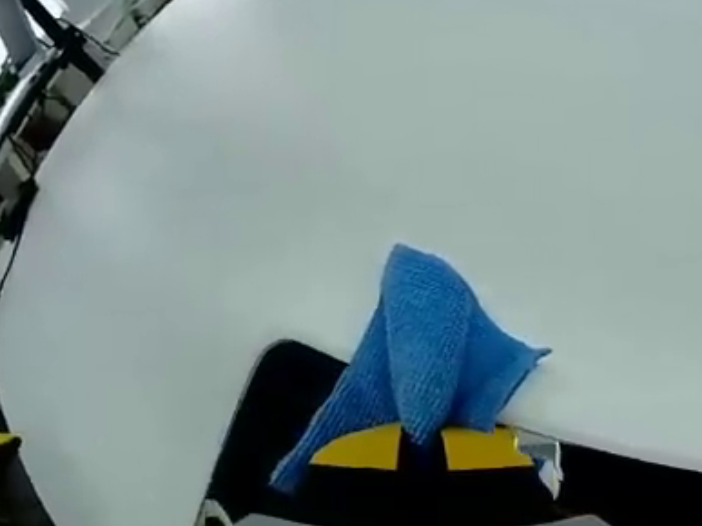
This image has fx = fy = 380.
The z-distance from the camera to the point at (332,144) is 0.210 meters.
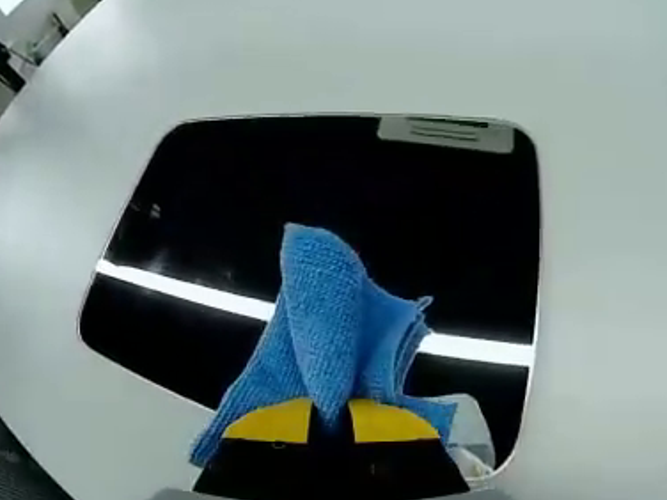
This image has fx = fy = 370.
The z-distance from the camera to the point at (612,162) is 0.148 meters.
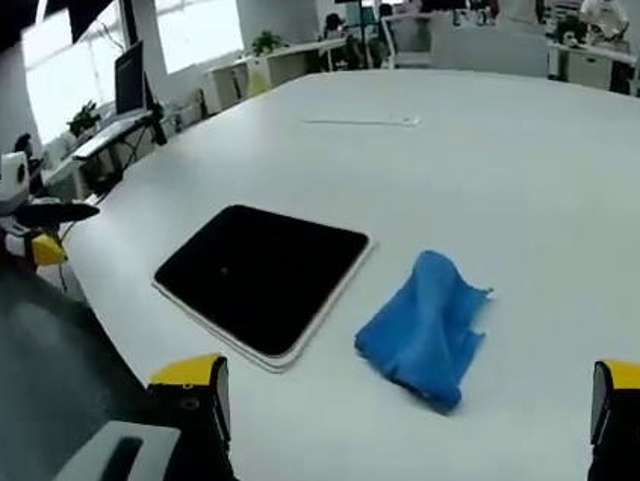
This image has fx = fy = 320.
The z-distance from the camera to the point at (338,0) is 3.163 meters.
